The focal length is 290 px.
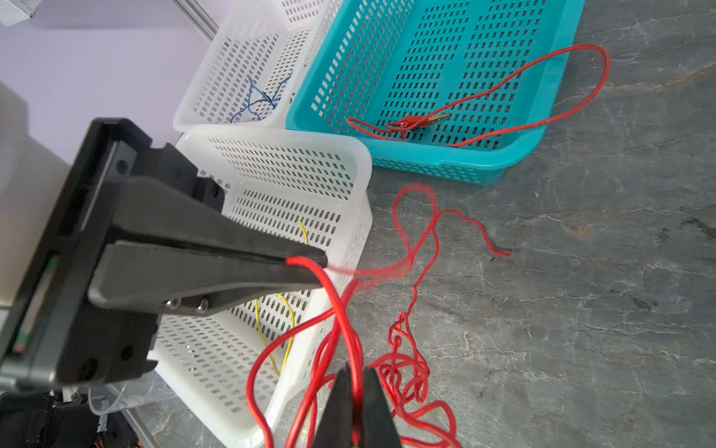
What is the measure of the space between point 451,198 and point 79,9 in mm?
791

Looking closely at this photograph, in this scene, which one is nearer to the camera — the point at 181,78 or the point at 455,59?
the point at 455,59

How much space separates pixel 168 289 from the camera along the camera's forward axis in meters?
0.104

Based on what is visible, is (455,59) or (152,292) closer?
(152,292)

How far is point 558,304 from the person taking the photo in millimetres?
249

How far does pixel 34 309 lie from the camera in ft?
0.324

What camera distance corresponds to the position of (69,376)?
0.095 meters

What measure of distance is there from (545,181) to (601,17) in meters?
0.199

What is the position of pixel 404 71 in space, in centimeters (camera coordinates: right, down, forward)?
(6.9, -21.2, 42.3)

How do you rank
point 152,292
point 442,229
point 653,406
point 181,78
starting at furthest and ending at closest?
point 181,78, point 442,229, point 653,406, point 152,292

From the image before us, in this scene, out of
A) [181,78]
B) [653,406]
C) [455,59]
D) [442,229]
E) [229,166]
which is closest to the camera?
[653,406]

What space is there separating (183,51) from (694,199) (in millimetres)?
946

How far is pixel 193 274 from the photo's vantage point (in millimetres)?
107

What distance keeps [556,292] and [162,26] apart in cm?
91.1

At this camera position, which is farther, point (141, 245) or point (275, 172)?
point (275, 172)

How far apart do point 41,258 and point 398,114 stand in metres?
0.379

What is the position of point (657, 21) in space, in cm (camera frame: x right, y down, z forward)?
(30.6, -19.3, 29.3)

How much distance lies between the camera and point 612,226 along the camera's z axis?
251 millimetres

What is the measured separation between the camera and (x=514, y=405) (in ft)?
0.782

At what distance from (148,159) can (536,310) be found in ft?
0.986

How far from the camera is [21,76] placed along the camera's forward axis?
50.9cm

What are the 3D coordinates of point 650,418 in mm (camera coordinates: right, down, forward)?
(205, 128, 203)

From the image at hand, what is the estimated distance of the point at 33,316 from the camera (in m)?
0.098
